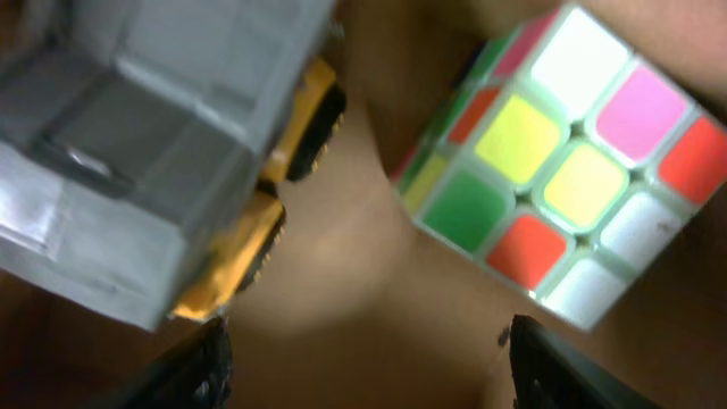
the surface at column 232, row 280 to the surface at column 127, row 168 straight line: 0.049 m
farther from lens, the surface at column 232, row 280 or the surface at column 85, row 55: the surface at column 232, row 280
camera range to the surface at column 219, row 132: 0.072 m
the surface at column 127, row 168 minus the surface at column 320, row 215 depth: -0.078 m
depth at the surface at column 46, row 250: 0.064 m
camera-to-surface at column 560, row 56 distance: 0.077 m
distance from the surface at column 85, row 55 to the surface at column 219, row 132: 0.028 m
